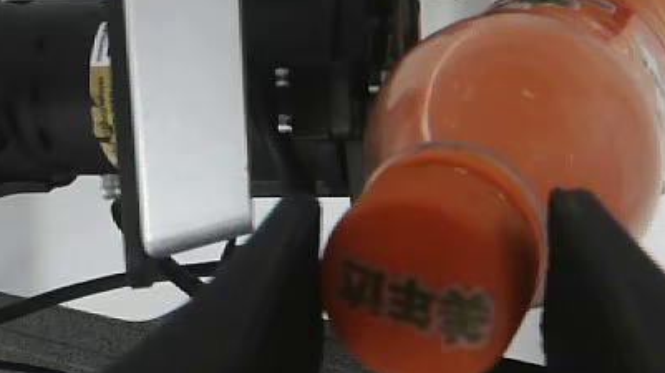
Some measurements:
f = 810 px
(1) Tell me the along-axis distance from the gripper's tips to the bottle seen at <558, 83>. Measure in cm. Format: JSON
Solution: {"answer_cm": 3.0}
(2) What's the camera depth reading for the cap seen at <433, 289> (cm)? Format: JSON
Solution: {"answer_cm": 10.6}
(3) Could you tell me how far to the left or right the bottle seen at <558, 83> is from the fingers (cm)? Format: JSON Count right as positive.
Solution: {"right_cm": 2.2}
